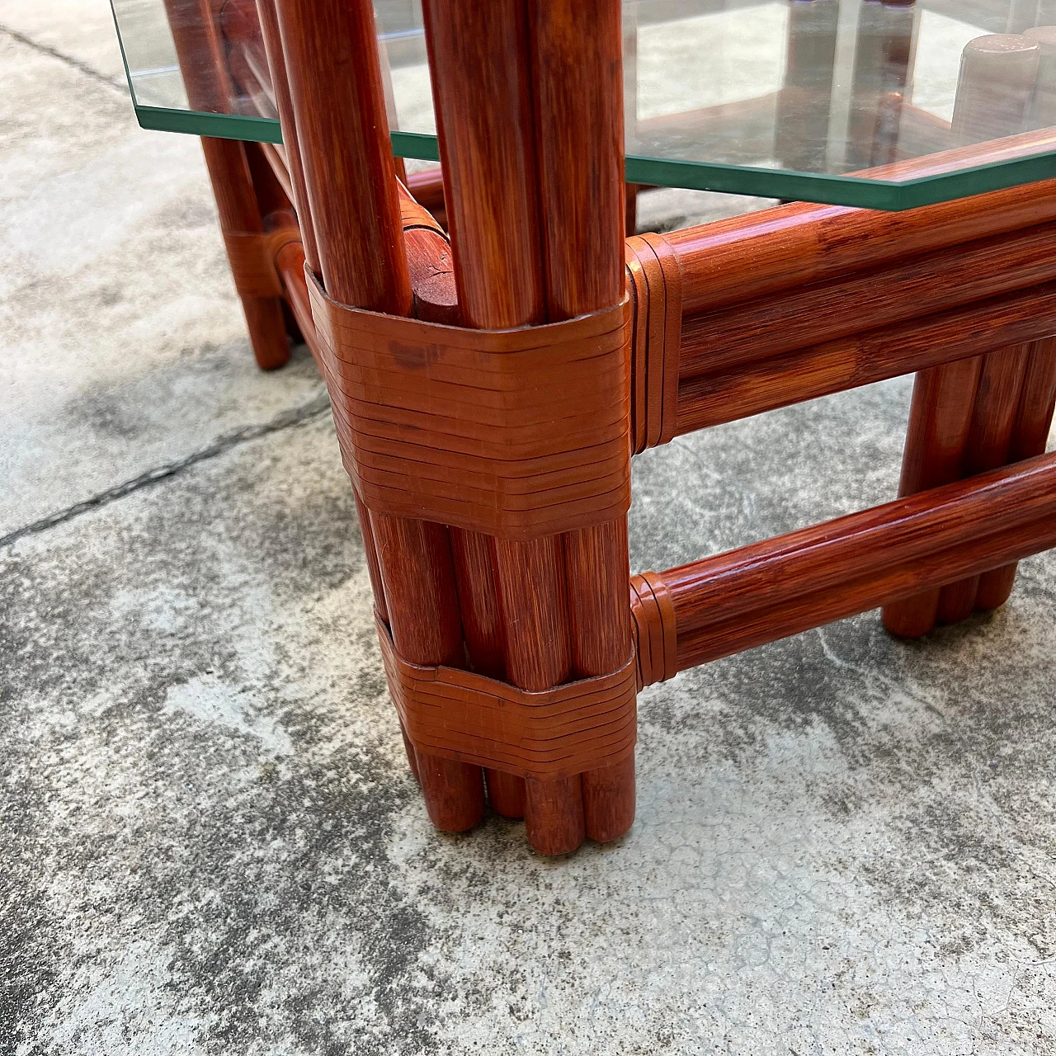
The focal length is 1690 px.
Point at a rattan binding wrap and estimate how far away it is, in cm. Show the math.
Position in the image: (482, 417)
Endpoints: (330, 385), (627, 449)
Span in the image = sqrt((627 - 330)^2 + (449 - 385)^2) = 304 px
True span: about 13.6 cm
Distance = focal length * true span / span in the image = 1690 * 13.6 / 304 = 75.6 cm
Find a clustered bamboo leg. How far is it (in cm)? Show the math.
Position in the image: (984, 384)
Endpoints: (925, 633), (1006, 37)
Span in the image = sqrt((1006 - 925)^2 + (633 - 37)^2) = 601 px
True span: about 34.4 cm
Distance = focal length * true span / span in the image = 1690 * 34.4 / 601 = 96.7 cm
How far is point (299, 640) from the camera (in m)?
1.100
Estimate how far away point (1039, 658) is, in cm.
104.0
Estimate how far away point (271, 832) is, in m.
0.957
